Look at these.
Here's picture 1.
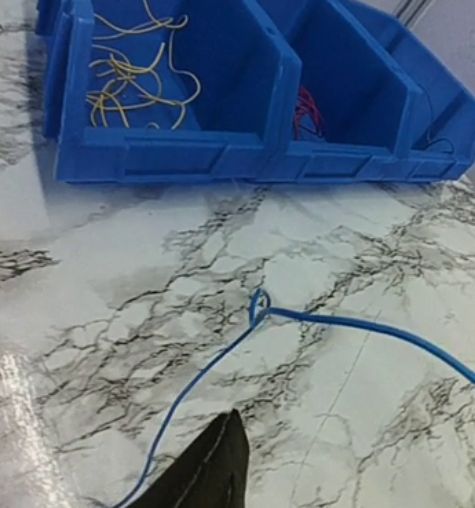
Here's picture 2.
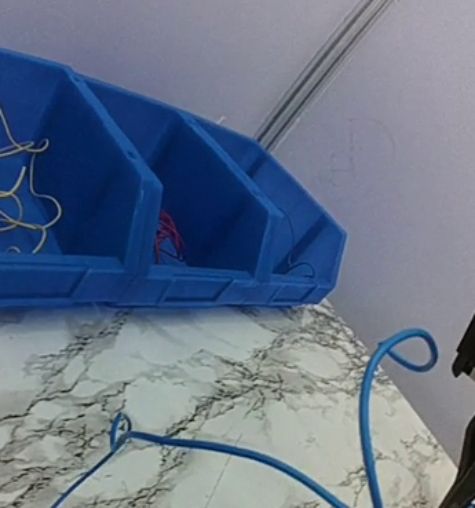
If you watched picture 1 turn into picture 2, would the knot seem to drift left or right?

left

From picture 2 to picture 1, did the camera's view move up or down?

down

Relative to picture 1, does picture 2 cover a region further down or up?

up

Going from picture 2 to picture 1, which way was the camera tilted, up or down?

down

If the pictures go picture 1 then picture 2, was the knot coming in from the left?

no

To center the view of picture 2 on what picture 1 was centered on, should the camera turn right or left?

left

